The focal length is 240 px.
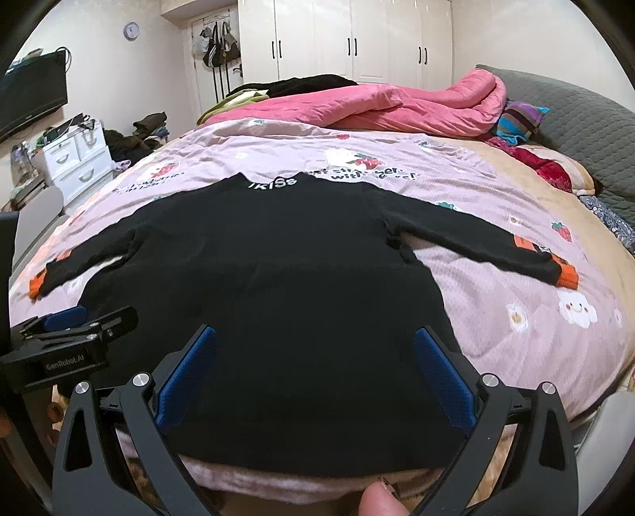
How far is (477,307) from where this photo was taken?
0.640 feet

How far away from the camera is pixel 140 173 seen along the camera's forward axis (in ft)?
2.027

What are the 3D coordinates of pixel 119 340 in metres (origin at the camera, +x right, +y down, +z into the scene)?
(-0.204, 0.083, 0.181)

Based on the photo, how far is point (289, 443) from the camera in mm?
136

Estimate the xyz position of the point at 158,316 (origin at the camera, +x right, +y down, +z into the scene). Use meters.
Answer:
(-0.160, 0.057, 0.205)

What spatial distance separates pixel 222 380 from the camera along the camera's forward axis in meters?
0.167

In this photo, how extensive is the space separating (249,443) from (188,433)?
0.164ft

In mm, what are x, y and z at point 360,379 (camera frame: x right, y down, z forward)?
(34, 89, 165)

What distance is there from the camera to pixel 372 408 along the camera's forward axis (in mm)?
149

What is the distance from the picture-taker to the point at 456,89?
102.4 cm

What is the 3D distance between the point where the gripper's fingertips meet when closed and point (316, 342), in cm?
6.8

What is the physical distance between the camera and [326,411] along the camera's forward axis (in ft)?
0.492

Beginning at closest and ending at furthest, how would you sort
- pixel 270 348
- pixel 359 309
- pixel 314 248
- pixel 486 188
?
pixel 270 348, pixel 359 309, pixel 314 248, pixel 486 188

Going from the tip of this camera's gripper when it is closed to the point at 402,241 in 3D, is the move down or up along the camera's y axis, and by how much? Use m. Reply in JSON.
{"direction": "up", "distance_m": 0.061}

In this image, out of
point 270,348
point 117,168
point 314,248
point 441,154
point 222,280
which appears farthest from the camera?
point 117,168

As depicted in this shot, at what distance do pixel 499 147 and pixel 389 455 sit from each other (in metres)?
1.401

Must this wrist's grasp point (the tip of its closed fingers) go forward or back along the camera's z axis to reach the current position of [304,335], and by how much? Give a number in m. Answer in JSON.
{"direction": "forward", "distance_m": 0.066}

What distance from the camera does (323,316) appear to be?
0.206 metres

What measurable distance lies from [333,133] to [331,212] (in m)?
0.593

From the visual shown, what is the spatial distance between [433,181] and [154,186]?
66.7cm

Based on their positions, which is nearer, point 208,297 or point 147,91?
point 208,297

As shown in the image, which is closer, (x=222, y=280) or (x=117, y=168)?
(x=222, y=280)

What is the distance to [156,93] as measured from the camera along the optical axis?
6.041 ft

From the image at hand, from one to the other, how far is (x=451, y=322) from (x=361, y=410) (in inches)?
4.51

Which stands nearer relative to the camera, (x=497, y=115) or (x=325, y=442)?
(x=325, y=442)

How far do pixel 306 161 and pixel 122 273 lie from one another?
46.8cm

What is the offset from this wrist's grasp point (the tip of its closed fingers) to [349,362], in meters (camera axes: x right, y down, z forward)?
(0.025, 0.042, 0.046)
